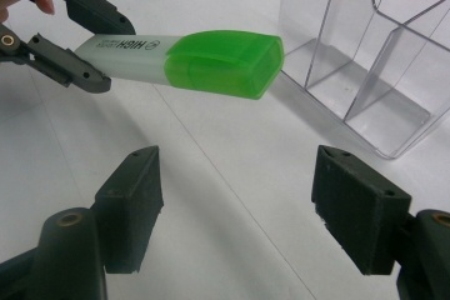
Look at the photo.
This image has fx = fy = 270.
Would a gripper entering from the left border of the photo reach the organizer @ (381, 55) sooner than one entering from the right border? no
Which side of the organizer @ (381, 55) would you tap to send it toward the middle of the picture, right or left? right
